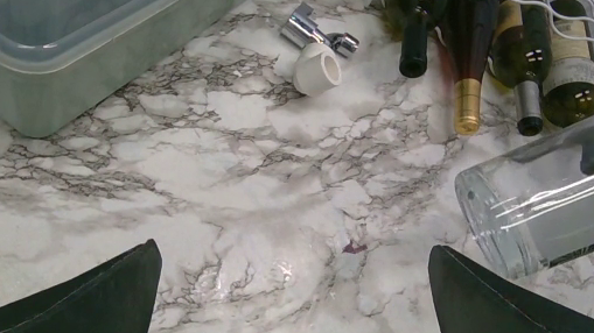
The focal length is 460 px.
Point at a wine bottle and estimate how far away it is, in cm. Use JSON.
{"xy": [469, 23], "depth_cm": 56.5}
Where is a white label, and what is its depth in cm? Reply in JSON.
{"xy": [568, 70], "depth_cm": 61.9}
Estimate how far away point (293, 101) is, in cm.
45.6
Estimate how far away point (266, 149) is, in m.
0.42
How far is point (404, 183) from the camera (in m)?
0.48
